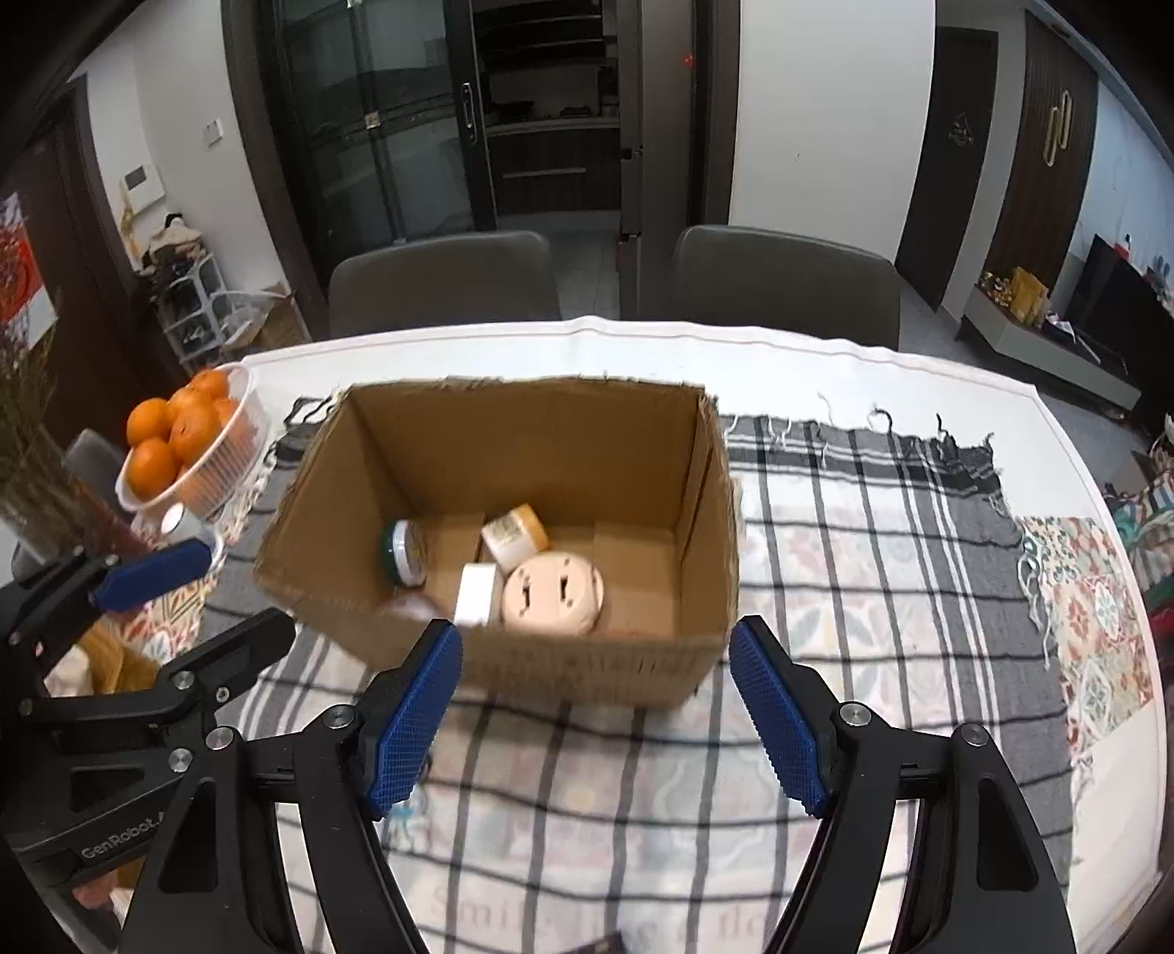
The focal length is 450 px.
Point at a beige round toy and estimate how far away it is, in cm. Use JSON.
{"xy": [552, 594], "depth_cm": 29.0}
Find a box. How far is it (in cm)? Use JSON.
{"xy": [621, 468], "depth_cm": 29.9}
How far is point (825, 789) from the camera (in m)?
0.060
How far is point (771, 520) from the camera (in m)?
0.364
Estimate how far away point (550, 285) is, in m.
0.545
